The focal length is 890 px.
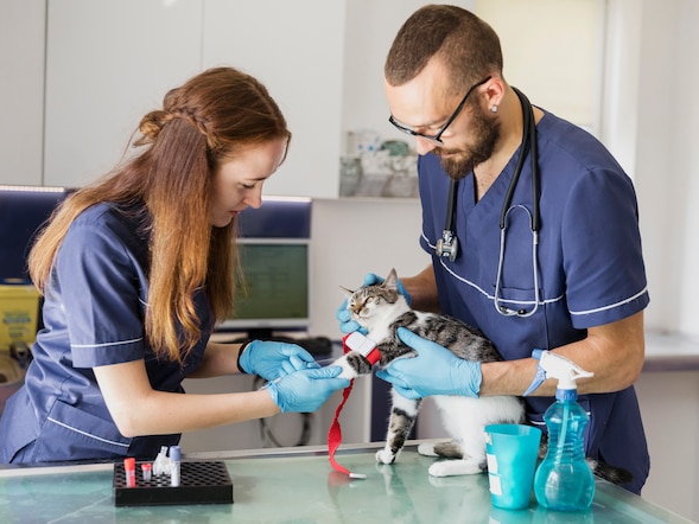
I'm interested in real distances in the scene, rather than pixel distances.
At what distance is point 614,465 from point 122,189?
1.10m

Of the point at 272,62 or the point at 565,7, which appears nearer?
the point at 272,62

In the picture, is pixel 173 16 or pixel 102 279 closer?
pixel 102 279

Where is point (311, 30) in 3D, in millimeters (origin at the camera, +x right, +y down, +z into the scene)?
(-137, -834, 3201)

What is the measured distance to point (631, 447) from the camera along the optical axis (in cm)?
182

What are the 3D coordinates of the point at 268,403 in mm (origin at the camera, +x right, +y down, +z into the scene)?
(-147, 258, 1619)

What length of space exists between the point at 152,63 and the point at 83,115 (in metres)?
0.29

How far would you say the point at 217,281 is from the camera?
1.82 metres

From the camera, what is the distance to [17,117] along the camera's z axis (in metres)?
2.90

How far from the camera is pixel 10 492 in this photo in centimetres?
141

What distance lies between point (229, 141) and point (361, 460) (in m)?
0.65

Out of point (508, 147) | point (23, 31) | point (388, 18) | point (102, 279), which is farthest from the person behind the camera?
point (388, 18)

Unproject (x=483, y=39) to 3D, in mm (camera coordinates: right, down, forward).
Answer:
(257, -427, 1709)

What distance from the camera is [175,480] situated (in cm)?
142

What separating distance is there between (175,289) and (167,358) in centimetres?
14

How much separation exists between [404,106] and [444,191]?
355 millimetres

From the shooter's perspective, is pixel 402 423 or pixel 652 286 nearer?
pixel 402 423

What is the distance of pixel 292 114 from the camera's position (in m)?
3.24

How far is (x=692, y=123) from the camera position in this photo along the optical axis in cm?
374

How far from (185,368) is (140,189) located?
36 cm

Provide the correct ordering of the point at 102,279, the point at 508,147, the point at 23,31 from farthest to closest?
the point at 23,31
the point at 508,147
the point at 102,279

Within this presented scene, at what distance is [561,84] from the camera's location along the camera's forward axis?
4020 millimetres

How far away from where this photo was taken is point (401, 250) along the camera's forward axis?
3.82m
